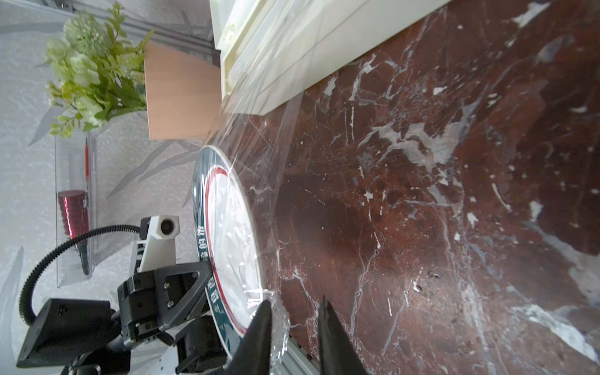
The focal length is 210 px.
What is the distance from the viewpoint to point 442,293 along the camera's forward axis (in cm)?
15.7

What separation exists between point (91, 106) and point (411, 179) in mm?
551

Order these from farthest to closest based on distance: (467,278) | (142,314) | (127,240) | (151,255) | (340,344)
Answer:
(127,240)
(151,255)
(142,314)
(467,278)
(340,344)

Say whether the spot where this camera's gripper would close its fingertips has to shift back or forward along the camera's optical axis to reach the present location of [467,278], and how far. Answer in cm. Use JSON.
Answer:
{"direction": "forward", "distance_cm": 4.9}

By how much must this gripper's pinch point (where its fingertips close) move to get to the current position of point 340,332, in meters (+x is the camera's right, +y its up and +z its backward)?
(0.016, 0.004, 0.022)

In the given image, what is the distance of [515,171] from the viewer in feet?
0.40

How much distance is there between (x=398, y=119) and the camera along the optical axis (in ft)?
0.59

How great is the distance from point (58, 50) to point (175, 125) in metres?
0.20

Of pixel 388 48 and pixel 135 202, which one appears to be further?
pixel 135 202

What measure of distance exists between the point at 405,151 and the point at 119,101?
1.848 feet

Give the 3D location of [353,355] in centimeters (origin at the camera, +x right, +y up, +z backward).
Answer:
(1.9, -4.7, -6.4)

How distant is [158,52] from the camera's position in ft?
1.37

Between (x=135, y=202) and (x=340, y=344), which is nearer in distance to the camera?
(x=340, y=344)

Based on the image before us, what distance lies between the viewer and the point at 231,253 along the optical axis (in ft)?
0.65

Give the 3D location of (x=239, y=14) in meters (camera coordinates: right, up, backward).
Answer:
(-0.067, 0.204, -0.264)

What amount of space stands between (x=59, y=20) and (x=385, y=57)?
0.85 metres

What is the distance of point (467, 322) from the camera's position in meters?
0.14

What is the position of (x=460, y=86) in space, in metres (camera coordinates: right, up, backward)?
(0.113, 0.064, -0.141)

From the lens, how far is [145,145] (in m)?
0.66

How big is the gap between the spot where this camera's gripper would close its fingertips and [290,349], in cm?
33.2

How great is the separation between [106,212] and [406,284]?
0.77 meters

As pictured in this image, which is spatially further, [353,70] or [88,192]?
[88,192]

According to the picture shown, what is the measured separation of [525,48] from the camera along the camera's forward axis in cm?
11.6

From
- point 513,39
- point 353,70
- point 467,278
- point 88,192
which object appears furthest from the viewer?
point 88,192

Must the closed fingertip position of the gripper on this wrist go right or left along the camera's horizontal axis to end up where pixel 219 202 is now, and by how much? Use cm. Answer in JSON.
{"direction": "left", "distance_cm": 7.3}

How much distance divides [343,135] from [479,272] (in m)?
0.16

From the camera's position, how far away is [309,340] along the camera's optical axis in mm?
308
